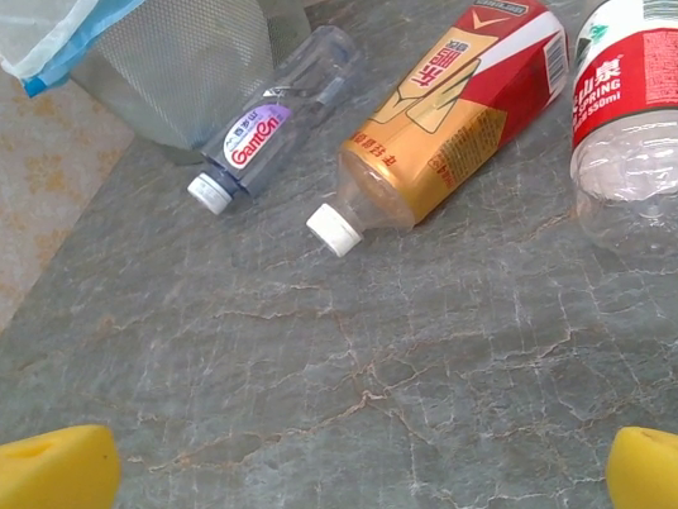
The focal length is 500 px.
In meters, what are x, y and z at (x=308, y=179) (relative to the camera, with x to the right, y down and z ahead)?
(-0.024, -0.060, 0.396)

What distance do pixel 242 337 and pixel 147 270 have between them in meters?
0.156

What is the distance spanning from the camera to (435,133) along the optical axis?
0.266 m

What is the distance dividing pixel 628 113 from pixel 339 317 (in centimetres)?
18.2

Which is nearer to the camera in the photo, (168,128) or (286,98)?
(286,98)

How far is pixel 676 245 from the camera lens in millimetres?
205

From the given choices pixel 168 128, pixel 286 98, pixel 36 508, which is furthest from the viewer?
pixel 168 128

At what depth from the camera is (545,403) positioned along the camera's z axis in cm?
20.9

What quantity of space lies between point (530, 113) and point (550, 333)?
139 mm

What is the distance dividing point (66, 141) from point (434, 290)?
58.0cm

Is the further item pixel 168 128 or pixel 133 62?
pixel 168 128

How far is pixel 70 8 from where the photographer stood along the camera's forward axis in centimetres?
36.2

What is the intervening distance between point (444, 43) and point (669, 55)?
0.392ft

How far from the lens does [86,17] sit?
1.196ft

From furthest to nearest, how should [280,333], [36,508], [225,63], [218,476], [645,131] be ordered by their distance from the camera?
[225,63]
[280,333]
[218,476]
[645,131]
[36,508]

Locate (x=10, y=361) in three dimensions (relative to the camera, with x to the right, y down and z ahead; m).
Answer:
(-0.306, 0.100, 0.470)

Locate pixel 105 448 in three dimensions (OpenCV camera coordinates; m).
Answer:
(-0.043, 0.036, 0.092)

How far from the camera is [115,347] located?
397mm

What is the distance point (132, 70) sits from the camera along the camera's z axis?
42.2 centimetres

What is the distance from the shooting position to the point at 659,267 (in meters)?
0.217

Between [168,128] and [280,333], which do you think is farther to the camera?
[168,128]

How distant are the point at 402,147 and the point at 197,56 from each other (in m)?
0.250

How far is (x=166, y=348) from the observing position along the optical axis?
1.191 feet
